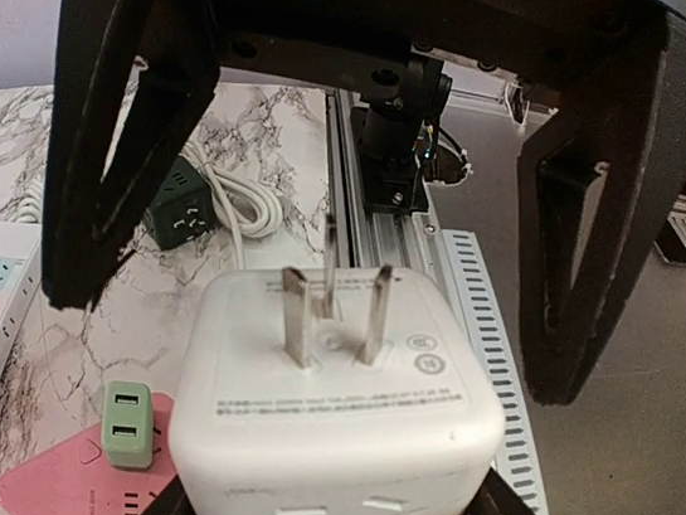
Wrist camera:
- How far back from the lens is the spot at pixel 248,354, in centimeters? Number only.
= 7.2
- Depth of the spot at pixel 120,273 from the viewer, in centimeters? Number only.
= 33.7
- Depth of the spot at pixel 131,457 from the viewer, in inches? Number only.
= 7.4
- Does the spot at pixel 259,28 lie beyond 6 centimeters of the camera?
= Yes
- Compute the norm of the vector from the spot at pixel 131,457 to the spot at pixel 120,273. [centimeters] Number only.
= 19.4
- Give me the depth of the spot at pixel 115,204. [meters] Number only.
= 0.080
